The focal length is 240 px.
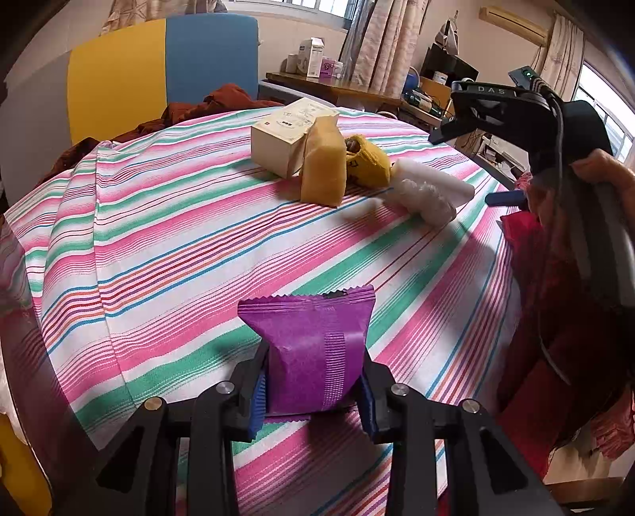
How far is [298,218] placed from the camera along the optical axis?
202 millimetres

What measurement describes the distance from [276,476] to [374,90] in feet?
5.222

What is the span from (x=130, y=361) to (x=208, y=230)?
11.4 cm

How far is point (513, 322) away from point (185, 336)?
265 mm

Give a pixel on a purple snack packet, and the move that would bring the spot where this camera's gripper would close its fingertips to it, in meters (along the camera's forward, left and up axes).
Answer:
(314,349), offset (-0.042, -0.001, 0.008)

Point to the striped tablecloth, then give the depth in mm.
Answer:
(179, 246), 159 mm

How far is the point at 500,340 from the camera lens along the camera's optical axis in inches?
6.05

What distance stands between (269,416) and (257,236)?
0.126 metres

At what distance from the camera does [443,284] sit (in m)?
0.182

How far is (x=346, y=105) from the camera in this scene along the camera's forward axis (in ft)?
2.932

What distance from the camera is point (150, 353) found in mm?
106

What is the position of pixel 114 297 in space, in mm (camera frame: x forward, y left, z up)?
(121, 129, -13)

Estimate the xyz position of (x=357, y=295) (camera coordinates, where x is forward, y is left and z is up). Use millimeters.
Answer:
(106, -20, -8)

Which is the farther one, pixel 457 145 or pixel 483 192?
pixel 457 145

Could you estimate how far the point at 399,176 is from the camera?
0.229 metres

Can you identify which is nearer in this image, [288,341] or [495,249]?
[288,341]

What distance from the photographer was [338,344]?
9.0 cm

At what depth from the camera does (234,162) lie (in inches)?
9.92

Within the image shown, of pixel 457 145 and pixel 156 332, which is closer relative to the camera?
pixel 156 332
